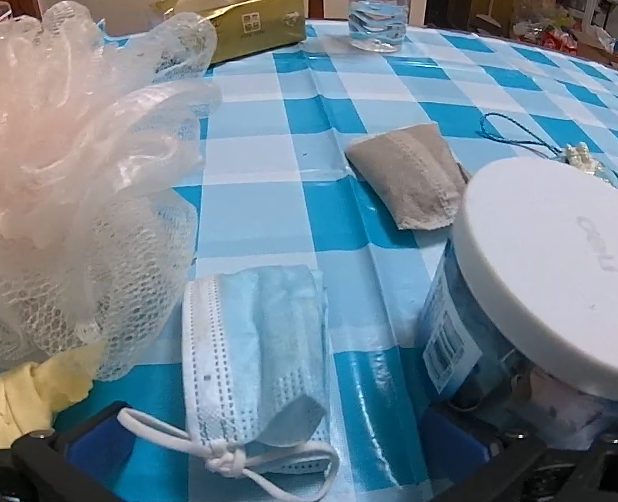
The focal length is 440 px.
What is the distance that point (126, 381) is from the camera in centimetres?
15.3

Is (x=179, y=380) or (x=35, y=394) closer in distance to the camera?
(x=35, y=394)

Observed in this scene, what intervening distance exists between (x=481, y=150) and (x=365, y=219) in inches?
4.93

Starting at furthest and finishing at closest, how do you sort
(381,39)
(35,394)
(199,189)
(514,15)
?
(514,15) > (381,39) > (199,189) > (35,394)

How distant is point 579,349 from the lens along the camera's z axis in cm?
9.2

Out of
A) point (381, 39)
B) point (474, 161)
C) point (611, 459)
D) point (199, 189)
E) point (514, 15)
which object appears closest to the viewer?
point (611, 459)

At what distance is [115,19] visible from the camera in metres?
1.637

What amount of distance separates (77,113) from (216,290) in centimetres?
7.8

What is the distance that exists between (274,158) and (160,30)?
0.112 m

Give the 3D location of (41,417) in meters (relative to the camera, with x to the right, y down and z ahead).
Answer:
(-0.089, 0.054, 0.120)

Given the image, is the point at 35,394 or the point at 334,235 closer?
the point at 35,394

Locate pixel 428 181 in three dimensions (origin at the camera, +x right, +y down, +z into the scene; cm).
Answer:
(6.1, -3.6, 21.9)

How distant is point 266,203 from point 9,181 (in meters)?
0.138

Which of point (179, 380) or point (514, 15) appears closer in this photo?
point (179, 380)

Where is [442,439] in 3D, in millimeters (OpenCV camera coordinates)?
(40, 54, 117)

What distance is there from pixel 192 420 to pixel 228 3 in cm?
37.6

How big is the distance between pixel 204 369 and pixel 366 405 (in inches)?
2.41

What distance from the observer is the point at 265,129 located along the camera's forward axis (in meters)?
0.288

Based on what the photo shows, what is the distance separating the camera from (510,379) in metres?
0.114

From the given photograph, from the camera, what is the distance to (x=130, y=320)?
5.18 inches

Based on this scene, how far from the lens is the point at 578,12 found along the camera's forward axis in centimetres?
290.3

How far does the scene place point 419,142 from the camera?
0.237 meters

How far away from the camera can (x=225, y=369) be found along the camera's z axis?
0.420 ft
